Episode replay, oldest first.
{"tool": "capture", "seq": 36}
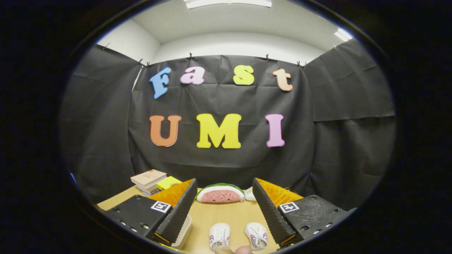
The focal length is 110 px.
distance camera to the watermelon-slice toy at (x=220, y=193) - 21.7 inches.
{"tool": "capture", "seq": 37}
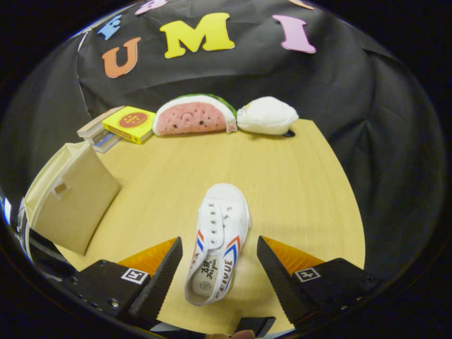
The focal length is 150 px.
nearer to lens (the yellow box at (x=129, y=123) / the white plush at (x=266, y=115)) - The white plush.
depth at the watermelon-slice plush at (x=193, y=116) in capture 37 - 17.3 inches.
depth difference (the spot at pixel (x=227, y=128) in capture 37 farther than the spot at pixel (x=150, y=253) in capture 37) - 14.8 inches.
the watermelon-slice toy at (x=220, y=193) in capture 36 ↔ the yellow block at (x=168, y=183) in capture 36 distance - 14.1 inches.
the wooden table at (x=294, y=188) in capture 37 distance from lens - 11.4 inches.
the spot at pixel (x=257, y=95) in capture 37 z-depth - 24.4 inches.
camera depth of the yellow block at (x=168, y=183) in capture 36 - 23.5 inches.
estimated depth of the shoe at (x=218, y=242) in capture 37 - 6.8 inches.
